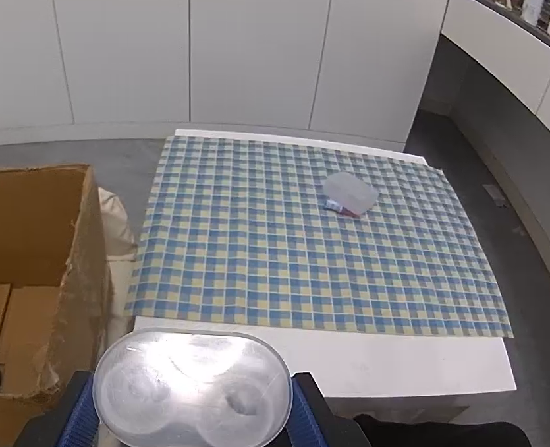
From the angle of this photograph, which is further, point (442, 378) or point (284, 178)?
point (284, 178)

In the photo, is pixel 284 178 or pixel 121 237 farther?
pixel 284 178

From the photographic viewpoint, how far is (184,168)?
701mm

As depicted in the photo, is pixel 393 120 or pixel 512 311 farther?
pixel 393 120

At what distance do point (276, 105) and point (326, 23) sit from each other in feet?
1.25

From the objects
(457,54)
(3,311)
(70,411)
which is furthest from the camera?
(457,54)

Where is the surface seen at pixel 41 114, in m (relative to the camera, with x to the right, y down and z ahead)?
(-0.898, -0.468, 1.384)

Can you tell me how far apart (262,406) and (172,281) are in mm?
439

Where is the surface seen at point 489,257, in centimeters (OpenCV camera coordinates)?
(81.8, 9.6, 137.7)

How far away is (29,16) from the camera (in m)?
1.10

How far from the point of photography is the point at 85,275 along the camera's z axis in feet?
1.13

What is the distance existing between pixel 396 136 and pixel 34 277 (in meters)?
1.50

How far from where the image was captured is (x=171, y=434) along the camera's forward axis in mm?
91

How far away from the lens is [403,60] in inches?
55.32

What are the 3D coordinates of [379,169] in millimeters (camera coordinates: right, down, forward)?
(211, -112, 797)

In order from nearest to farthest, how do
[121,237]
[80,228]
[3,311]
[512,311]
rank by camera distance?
[80,228]
[3,311]
[121,237]
[512,311]

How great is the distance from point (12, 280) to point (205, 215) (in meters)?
0.31

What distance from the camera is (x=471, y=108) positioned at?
2005 millimetres

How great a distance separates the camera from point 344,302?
1.777ft

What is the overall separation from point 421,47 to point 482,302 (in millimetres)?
1124

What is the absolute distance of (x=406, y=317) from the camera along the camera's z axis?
542 millimetres

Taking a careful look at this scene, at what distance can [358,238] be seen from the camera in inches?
25.15

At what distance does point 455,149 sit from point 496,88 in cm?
41.0
